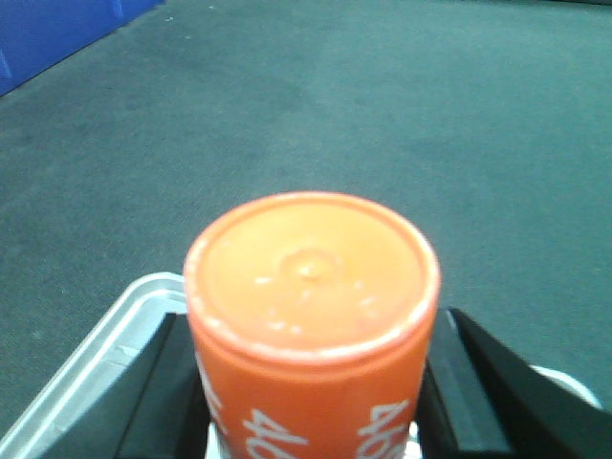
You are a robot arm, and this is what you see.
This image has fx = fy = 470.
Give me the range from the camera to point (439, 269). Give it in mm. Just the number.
288
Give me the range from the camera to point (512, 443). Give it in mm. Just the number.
72
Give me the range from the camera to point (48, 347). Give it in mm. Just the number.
241
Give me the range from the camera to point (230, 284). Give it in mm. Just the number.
79
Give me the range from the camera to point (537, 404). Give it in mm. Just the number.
71
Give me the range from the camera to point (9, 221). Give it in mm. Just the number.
315
